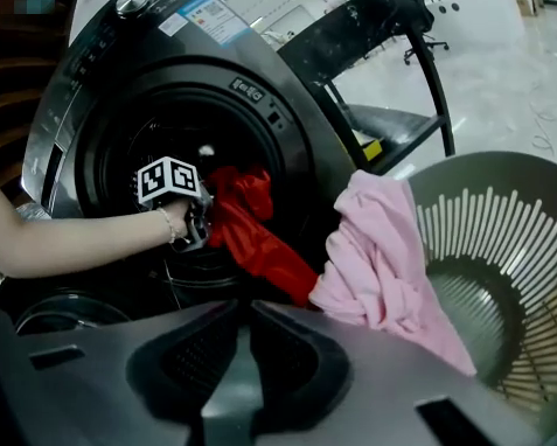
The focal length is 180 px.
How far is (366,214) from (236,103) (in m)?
0.262

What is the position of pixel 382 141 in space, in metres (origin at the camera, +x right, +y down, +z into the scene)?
(0.445, -0.330, 0.658)

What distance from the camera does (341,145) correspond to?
13.62 inches

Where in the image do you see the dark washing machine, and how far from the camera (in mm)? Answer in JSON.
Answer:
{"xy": [165, 64], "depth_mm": 174}

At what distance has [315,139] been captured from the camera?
0.320 metres

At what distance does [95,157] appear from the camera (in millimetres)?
202

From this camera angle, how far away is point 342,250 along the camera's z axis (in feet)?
0.721

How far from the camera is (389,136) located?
647 mm

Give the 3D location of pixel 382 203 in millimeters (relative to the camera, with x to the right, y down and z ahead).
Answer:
(135, -23, 216)

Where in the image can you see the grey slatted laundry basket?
(527,264)

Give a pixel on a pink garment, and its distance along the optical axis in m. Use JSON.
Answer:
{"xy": [381, 252], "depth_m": 0.219}

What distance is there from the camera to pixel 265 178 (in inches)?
13.57

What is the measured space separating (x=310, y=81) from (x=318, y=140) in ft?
0.689

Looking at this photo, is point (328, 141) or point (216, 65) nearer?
point (216, 65)

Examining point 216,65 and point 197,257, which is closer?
point 216,65

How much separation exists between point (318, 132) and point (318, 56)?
24.5 cm

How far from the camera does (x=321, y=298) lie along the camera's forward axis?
0.693 ft

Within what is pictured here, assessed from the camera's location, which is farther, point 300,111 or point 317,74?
point 317,74

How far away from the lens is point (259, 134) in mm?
291

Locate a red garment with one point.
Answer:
(250, 229)

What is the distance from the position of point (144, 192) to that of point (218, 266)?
10.25 inches
